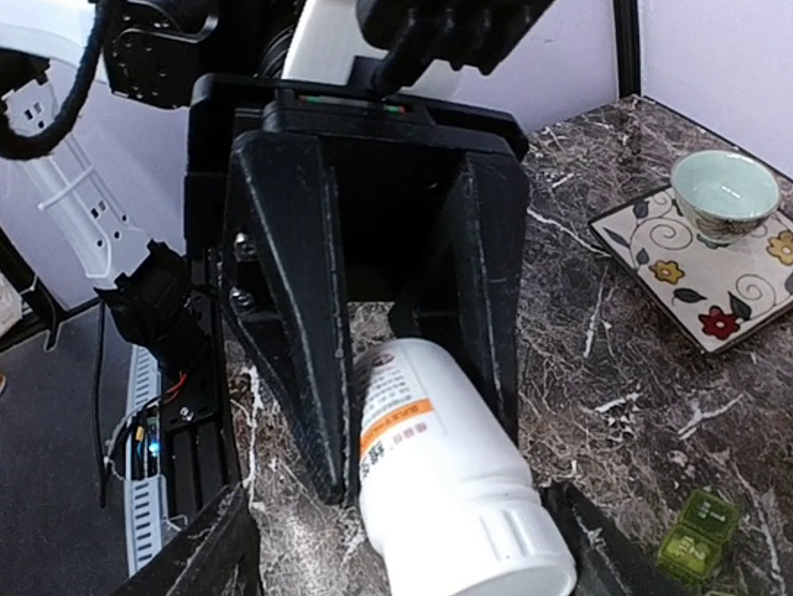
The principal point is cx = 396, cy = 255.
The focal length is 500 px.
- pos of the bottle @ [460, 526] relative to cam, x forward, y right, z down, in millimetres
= (67, 10, 40)
